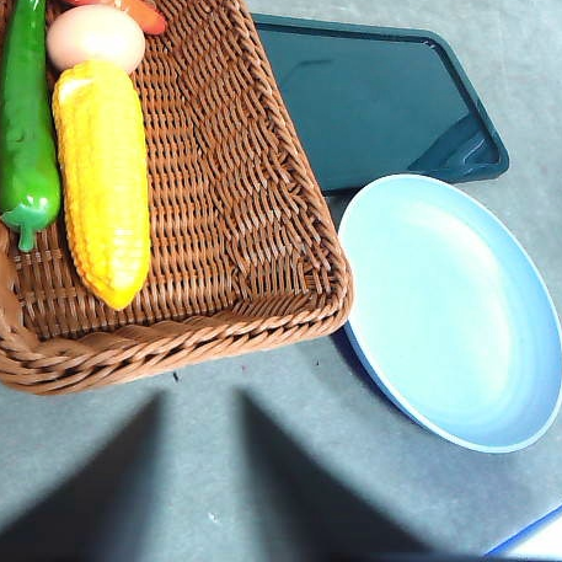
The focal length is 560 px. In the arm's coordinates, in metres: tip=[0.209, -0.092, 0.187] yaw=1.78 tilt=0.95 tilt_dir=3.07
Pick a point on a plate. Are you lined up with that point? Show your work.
Plate: pixel (454, 328)
Going straight down, the gripper lands at: (70, 510)
Gap right in the picture ≈ 0.263 m
Gap up in the picture ≈ 0.134 m
Picture right, in the arm's axes = (cos(yaw), sin(yaw)) = (cos(1.78), sin(1.78)) = (-0.208, 0.978)
Picture up, in the arm's axes = (-sin(yaw), cos(yaw)) = (-0.978, -0.208)
Move = gap right × picture right + gap up × picture up = 0.263 × (-0.208, 0.978) + 0.134 × (-0.978, -0.208) = (-0.186, 0.229) m
Target = tip + move = (0.209, -0.092) + (-0.186, 0.229) = (0.023, 0.137) m
Distance to move = √((-0.186)² + 0.229²) = 0.295 m
Lined up (within 0.02 m)? 0.295 ≥ 0.02, so no
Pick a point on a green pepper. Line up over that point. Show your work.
Green pepper: pixel (27, 189)
Going straight down, the gripper lands at: (70, 510)
Gap right in the picture ≈ -0.046 m
Gap up in the picture ≈ 0.131 m
Picture right, in the arm's axes = (cos(yaw), sin(yaw)) = (cos(1.78), sin(1.78)) = (-0.208, 0.978)
Picture up, in the arm's axes = (-sin(yaw), cos(yaw)) = (-0.978, -0.208)
Move = gap right × picture right + gap up × picture up = -0.046 × (-0.208, 0.978) + 0.131 × (-0.978, -0.208) = (-0.119, -0.072) m
Target = tip + move = (0.209, -0.092) + (-0.119, -0.072) = (0.090, -0.164) m
Distance to move = √((-0.119)² + (-0.072)²) = 0.139 m
Already lined up (within 0.02 m)? 0.139 ≥ 0.02, so no
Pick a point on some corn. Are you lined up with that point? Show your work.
Corn: pixel (98, 118)
Going straight down, the gripper lands at: (70, 510)
Gap right in the picture ≈ -0.018 m (measured parallel to the ground, though from here the point appears right of the landing spot)
Gap up in the picture ≈ 0.179 m
Picture right, in the arm's axes = (cos(yaw), sin(yaw)) = (cos(1.78), sin(1.78)) = (-0.208, 0.978)
Picture up, in the arm's axes = (-sin(yaw), cos(yaw)) = (-0.978, -0.208)
Move = gap right × picture right + gap up × picture up = -0.018 × (-0.208, 0.978) + 0.179 × (-0.978, -0.208) = (-0.171, -0.055) m
Target = tip + move = (0.209, -0.092) + (-0.171, -0.055) = (0.038, -0.147) m
Distance to move = √((-0.171)² + (-0.055)²) = 0.180 m
Lined up (within 0.02 m)? 0.180 ≥ 0.02, so no
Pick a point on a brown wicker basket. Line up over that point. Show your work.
Brown wicker basket: pixel (249, 276)
Going straight down, the gripper lands at: (70, 510)
Gap right in the picture ≈ 0.088 m
Gap up in the picture ≈ 0.132 m
Picture right, in the arm's axes = (cos(yaw), sin(yaw)) = (cos(1.78), sin(1.78)) = (-0.208, 0.978)
Picture up, in the arm's axes = (-sin(yaw), cos(yaw)) = (-0.978, -0.208)
Move = gap right × picture right + gap up × picture up = 0.088 × (-0.208, 0.978) + 0.132 × (-0.978, -0.208) = (-0.147, 0.059) m
Target = tip + move = (0.209, -0.092) + (-0.147, 0.059) = (0.062, -0.033) m
Distance to move = √((-0.147)² + 0.059²) = 0.158 m
Already lined up (within 0.02 m)? 0.158 ≥ 0.02, so no
